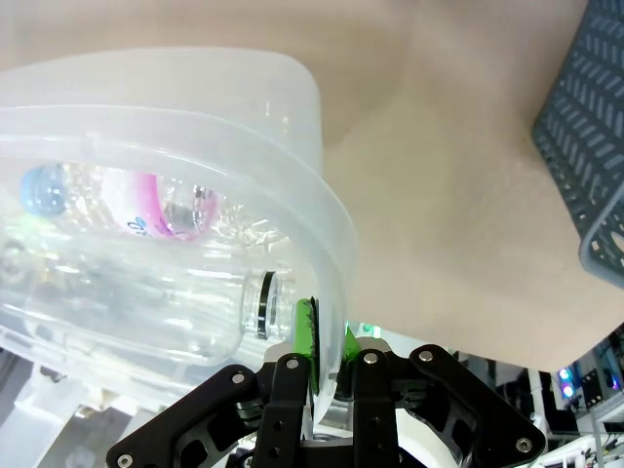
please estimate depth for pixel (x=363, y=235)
32.0 centimetres

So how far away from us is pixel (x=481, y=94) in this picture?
21.6 centimetres

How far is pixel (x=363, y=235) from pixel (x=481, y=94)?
16.1 centimetres

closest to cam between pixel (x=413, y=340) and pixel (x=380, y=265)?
Pixel (x=380, y=265)

